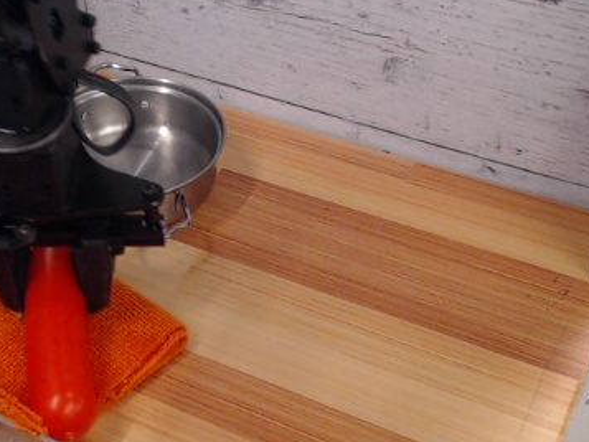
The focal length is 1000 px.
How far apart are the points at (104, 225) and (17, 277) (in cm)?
5.5
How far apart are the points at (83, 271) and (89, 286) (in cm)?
1.0
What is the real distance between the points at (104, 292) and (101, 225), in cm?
3.5
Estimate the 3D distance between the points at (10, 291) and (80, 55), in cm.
11.8
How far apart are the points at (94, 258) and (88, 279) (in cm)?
1.5
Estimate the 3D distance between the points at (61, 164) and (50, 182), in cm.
0.9
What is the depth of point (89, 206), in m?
0.404
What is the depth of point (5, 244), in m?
0.422
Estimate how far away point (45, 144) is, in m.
0.368
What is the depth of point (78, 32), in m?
0.362
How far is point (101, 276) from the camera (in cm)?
42.4
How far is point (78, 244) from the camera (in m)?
0.415
